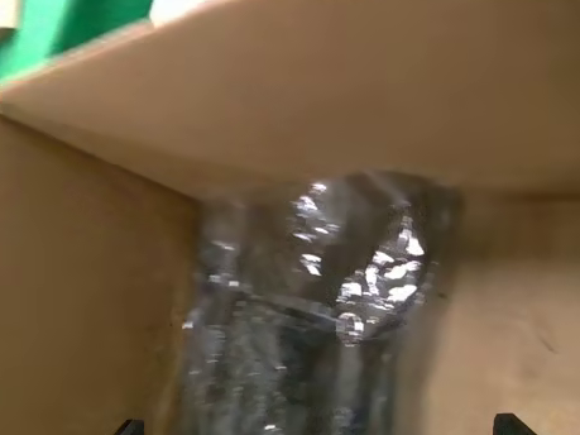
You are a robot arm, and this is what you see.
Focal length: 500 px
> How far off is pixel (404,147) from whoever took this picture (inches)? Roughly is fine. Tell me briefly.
Looking through the camera, pixel (404,147) is about 8 in away.
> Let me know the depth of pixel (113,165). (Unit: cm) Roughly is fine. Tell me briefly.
Along the camera's viewing axis, pixel (113,165) is 28 cm out.
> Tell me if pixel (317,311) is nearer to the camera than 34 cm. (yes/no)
Yes
